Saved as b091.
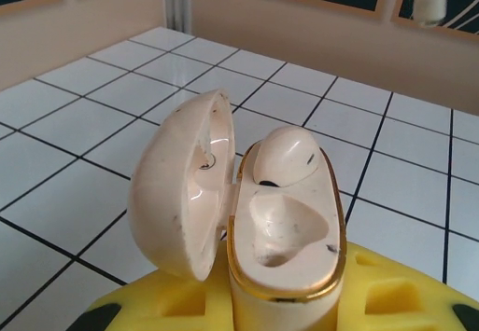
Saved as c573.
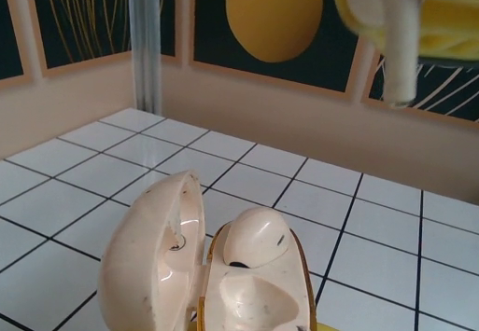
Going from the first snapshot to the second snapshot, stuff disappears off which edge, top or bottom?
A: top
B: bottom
B
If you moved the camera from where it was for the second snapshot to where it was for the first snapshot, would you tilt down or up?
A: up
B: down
B
